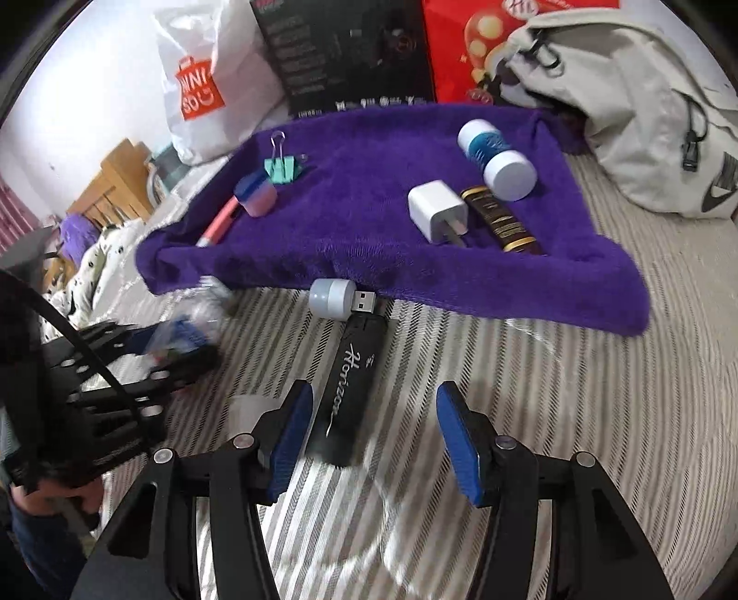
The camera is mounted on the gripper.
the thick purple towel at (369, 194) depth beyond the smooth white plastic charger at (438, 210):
6.2 centimetres
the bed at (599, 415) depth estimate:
10.3 centimetres
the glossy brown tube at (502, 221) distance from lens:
15.6 centimetres
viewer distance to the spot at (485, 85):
21.8 centimetres
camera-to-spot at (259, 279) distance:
17.8 centimetres
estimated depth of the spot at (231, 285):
19.3 centimetres
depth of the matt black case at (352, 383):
13.2 centimetres
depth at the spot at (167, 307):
21.1 centimetres
